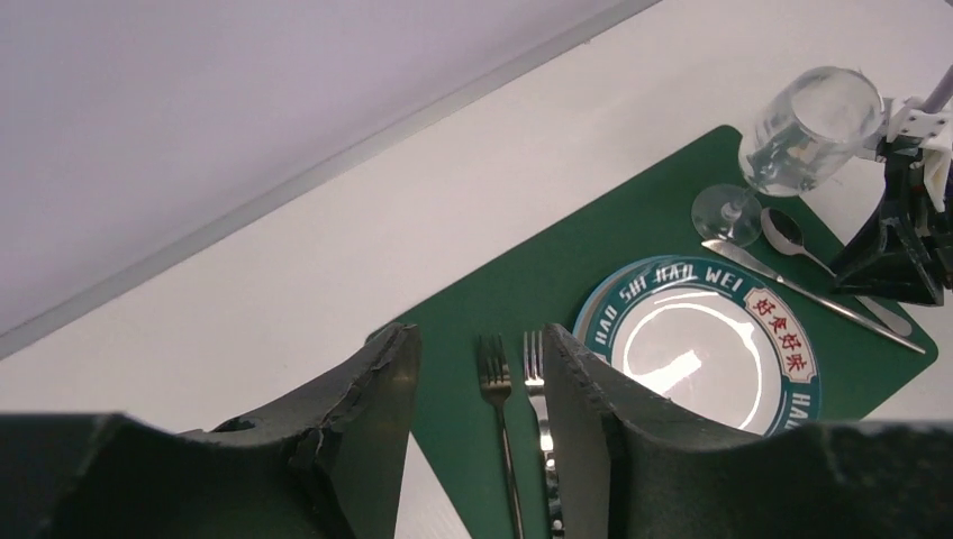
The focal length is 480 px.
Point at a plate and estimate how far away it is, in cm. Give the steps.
Pixel: (683, 320)
Opposite edges: (602, 283), (819, 391)
Apparent span = √((819 − 602)² + (391 − 283)²) = 242 px
True span ≈ 20.1 cm
Depth = focal length × true span ÷ apparent span = 480 × 20.1 ÷ 242 = 39.9 cm
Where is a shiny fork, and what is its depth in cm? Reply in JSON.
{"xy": [495, 370], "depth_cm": 43.3}
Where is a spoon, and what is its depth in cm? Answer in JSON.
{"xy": [782, 230], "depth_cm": 46.5}
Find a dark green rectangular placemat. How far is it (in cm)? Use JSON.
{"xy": [527, 291], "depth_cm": 45.6}
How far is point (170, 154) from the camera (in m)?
0.382
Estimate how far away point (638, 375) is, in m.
0.419
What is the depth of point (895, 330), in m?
0.441
